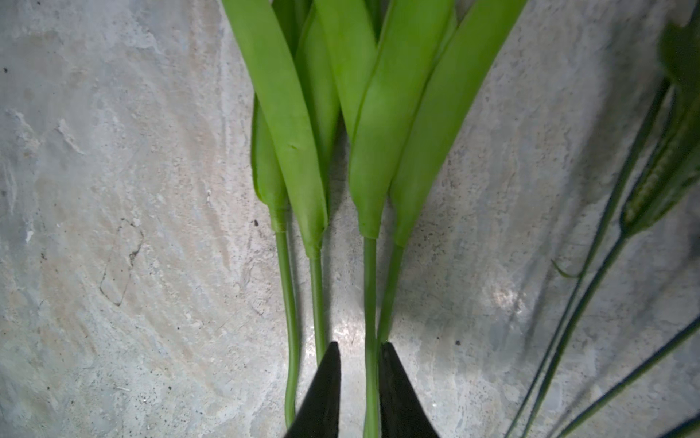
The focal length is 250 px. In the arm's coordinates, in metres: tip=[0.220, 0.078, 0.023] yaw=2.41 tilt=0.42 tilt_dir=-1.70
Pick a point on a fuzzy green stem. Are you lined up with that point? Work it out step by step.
Fuzzy green stem: at (280, 236)
Spot straight below the gripper: (367, 329)
Offset right in the image ≈ -0.041 m
Offset up in the image ≈ 0.040 m
Image right, in the arm's axes = (cos(yaw), sin(yaw)) = (cos(2.41), sin(2.41)) = (-0.744, 0.668)
Image up, in the arm's axes = (-sin(yaw), cos(yaw)) = (-0.668, -0.744)
Move = offset right × image right + offset up × image up = -0.041 × (-0.744, 0.668) + 0.040 × (-0.668, -0.744) = (0.004, -0.057) m
Goal = tip + move = (0.220, 0.078) + (0.004, -0.057) = (0.224, 0.021) m
Length of the move = √(0.004² + (-0.057)²) = 0.057 m
Lined up (within 0.02 m)? 0.057 ≥ 0.02, so no
